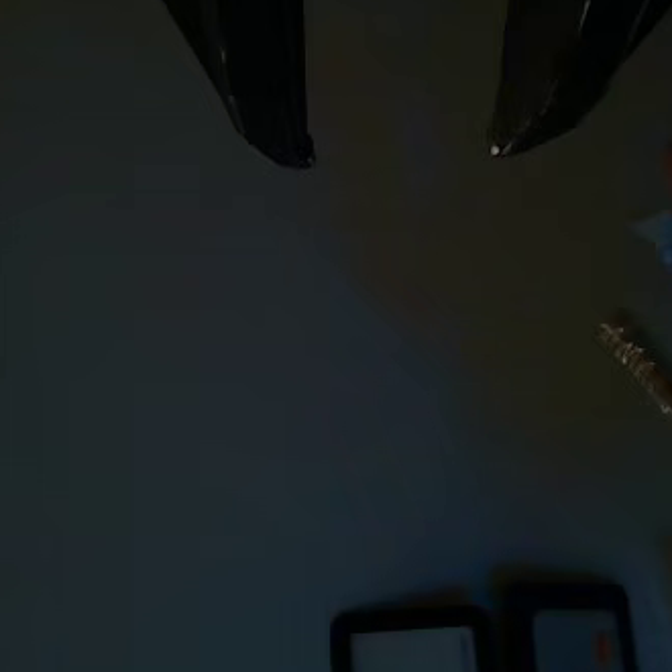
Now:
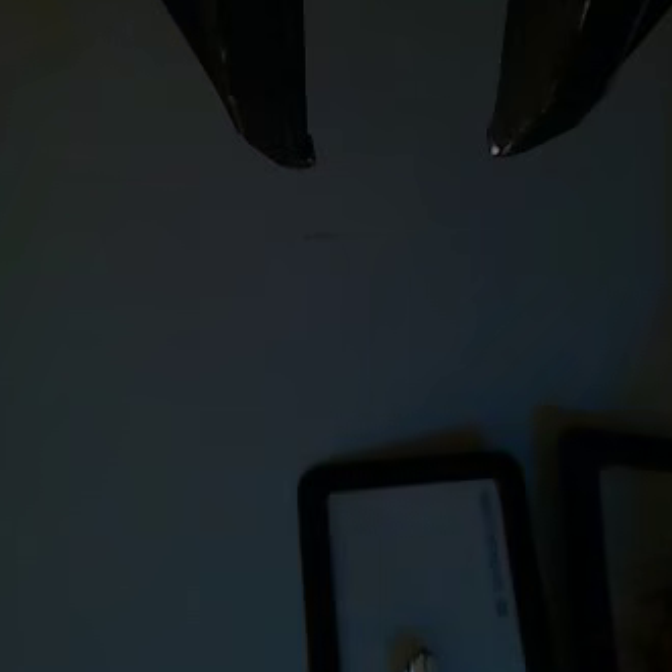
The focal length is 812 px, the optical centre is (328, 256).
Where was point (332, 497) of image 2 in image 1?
[354, 636]
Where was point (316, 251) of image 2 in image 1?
[333, 453]
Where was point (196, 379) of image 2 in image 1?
[253, 553]
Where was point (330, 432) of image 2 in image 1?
[346, 587]
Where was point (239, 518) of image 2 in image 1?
[285, 653]
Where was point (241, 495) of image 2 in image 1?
[286, 636]
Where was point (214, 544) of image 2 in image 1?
out of view
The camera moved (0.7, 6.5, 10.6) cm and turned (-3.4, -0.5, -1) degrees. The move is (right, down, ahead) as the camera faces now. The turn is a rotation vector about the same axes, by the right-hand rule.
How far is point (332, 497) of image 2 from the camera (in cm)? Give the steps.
Same point in image 1: (354, 636)
Lens distortion: small
Without the rotation = (354, 636) rotated by (3.4, 0.5, 1) degrees = (354, 579)
Parallax in y = 579 - 497 = 82 px
Pixels from centre = 579 - 256 = 323 px
Depth = (focal length * move down - pixels from centre * move ahead) / parallax = (812 * 6.5 - 323 * 10.6) / 82 = (5278 - 3423.8) / 82 = 1854.2 / 82 = 22.6 cm
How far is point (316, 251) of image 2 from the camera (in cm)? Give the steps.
Same point in image 1: (333, 453)
Lens distortion: small
Without the rotation = (333, 453) rotated by (3.4, 0.5, 1) degrees = (337, 403)
Parallax in y = 403 - 251 = 152 px
Pixels from centre = 403 - 256 = 147 px
Depth = (focal length * move down - pixels from centre * move ahead) / parallax = (812 * 6.5 - 147 * 10.6) / 152 = (5278 - 1558.2) / 152 = 3719.8 / 152 = 24.5 cm
